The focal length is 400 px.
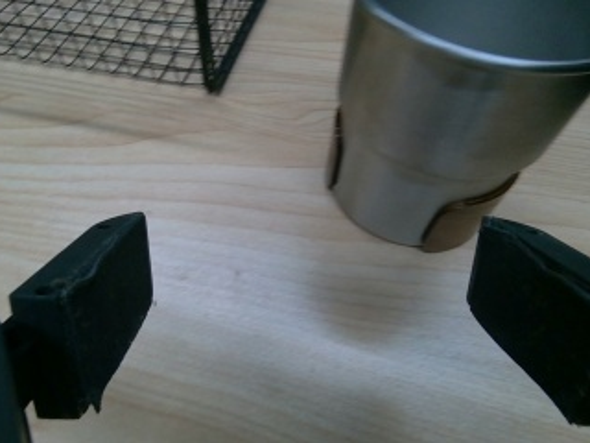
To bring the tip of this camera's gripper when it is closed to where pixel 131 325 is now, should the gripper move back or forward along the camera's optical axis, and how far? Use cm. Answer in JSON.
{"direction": "back", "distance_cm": 3.1}

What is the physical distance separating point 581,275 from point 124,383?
0.406 ft

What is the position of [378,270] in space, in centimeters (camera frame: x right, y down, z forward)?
(3.1, 1.8, 15.3)

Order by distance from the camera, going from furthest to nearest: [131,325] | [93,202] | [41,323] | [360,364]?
[93,202], [360,364], [131,325], [41,323]

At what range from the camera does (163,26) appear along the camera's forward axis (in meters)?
0.240

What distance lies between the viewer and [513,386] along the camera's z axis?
0.132m

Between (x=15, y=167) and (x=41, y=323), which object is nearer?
(x=41, y=323)

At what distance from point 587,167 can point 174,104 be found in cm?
19.9

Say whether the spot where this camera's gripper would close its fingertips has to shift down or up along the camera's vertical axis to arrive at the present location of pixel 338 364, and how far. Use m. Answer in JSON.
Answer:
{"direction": "down", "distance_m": 0.040}

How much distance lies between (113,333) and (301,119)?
14.9 cm

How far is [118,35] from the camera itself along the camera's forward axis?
0.231m

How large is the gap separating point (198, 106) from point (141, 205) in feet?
0.213

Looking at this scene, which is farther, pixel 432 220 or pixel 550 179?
pixel 550 179

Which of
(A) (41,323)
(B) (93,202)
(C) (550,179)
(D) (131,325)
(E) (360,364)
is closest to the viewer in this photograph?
(A) (41,323)

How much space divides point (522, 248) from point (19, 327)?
0.088 metres

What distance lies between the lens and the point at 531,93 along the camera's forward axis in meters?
0.094

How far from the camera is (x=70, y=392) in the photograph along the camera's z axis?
6.2 cm

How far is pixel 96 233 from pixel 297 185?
0.106 m

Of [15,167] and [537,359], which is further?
[15,167]

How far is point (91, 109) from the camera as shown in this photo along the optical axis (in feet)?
0.639

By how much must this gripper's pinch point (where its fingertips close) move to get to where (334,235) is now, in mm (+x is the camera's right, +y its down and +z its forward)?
(12, -1, 48)

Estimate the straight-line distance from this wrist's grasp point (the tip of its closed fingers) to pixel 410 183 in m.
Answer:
0.041

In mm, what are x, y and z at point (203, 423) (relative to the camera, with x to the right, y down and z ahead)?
(-28, 61, 120)

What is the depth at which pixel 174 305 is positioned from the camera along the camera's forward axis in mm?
140

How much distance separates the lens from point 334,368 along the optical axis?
5.18 inches

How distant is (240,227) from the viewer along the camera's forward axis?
16.0 cm

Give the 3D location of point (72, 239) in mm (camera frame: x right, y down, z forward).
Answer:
(-87, 7, 153)
